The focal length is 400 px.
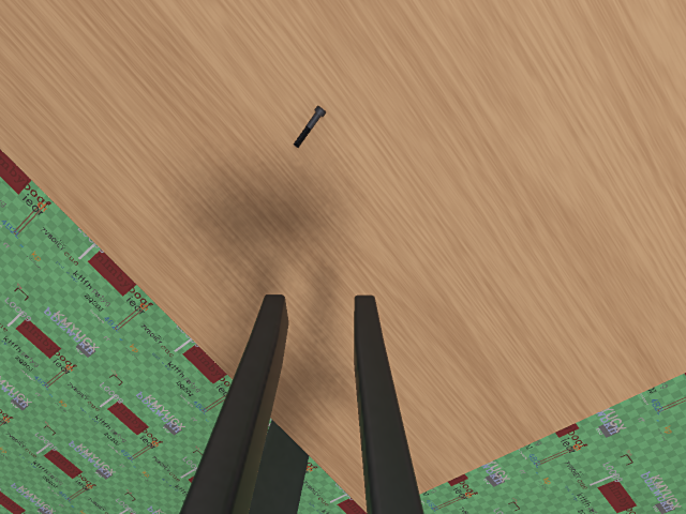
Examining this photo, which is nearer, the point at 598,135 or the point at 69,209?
the point at 598,135

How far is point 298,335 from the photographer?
276 mm

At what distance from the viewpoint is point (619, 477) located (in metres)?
1.188

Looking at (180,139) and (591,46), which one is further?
(180,139)

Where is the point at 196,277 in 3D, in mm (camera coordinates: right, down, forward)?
(-97, 14, 267)

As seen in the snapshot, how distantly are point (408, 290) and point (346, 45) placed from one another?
14.6 cm

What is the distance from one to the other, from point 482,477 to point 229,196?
132.1 cm

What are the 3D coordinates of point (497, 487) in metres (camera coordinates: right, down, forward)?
(0.481, 0.718, 1.247)

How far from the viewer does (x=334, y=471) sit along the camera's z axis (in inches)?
12.56

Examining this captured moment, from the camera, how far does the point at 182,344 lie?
115.9cm

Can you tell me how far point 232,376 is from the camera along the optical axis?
0.965 ft

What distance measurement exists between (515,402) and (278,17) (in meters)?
0.282

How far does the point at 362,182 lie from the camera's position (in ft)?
0.769

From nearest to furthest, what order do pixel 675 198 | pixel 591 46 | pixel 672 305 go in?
pixel 591 46 < pixel 675 198 < pixel 672 305

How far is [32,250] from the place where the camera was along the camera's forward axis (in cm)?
109.2

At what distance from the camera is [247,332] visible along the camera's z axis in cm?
27.9

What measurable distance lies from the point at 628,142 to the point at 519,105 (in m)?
0.062
